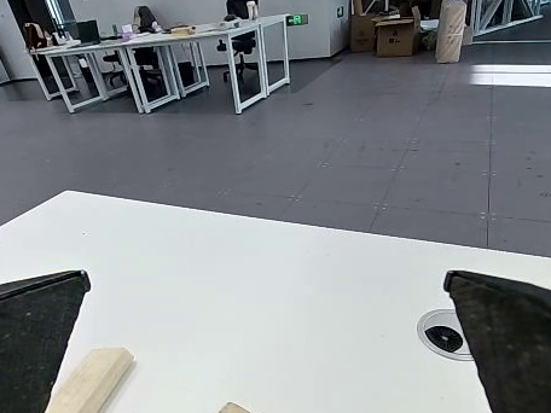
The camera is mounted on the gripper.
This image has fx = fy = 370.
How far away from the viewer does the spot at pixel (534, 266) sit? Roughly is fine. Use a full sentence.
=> The range from the camera to the spot at pixel (534, 266) is 35 cm.
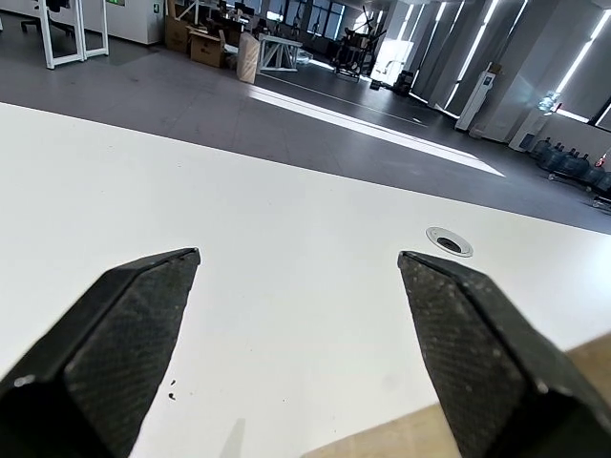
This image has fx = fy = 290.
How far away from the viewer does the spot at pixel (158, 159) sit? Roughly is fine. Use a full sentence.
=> The range from the camera to the spot at pixel (158, 159) is 33 cm.
